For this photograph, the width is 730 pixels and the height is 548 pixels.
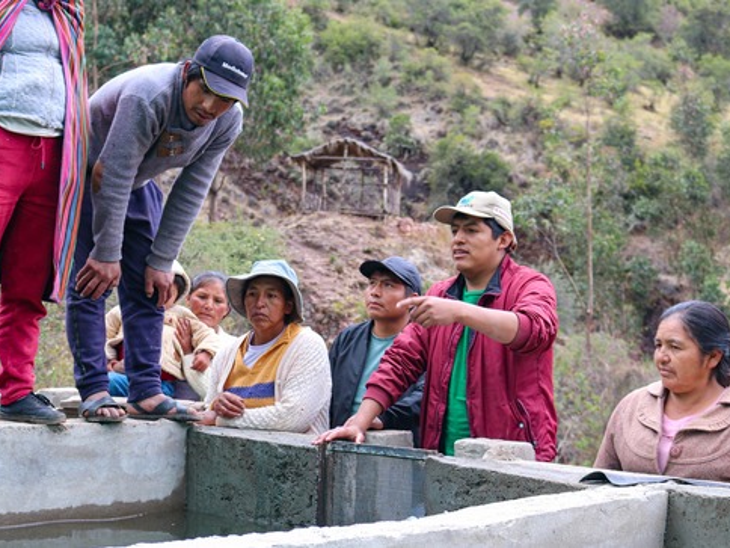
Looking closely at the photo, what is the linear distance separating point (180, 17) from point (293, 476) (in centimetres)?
1908

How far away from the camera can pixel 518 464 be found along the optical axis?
149 inches

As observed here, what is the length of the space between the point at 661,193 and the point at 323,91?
11.7 m

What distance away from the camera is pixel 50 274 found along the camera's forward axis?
425 centimetres

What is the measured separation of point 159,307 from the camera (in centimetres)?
481

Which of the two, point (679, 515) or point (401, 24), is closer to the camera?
point (679, 515)

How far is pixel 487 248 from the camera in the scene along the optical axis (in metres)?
4.70

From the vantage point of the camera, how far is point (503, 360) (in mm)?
4529

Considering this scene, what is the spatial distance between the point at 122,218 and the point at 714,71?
4337 centimetres

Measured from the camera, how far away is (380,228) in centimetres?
2752

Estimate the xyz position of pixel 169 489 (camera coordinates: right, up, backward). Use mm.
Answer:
(-844, -932, -4767)

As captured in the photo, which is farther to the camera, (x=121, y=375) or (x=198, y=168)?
(x=121, y=375)

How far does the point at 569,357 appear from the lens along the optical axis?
2043cm

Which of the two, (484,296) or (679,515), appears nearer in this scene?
(679,515)

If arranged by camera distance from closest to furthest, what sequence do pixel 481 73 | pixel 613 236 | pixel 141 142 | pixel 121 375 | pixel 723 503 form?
pixel 723 503 → pixel 141 142 → pixel 121 375 → pixel 613 236 → pixel 481 73

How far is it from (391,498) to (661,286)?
2656 centimetres

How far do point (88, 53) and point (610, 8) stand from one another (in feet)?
115

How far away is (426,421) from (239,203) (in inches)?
1014

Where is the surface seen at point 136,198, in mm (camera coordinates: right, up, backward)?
(-991, 327, -4779)

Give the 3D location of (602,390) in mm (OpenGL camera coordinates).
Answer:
(3760, -1840, -17659)

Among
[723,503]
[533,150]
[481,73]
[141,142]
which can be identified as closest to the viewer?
[723,503]

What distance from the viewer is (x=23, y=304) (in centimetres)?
424

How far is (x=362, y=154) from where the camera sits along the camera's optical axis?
30776mm
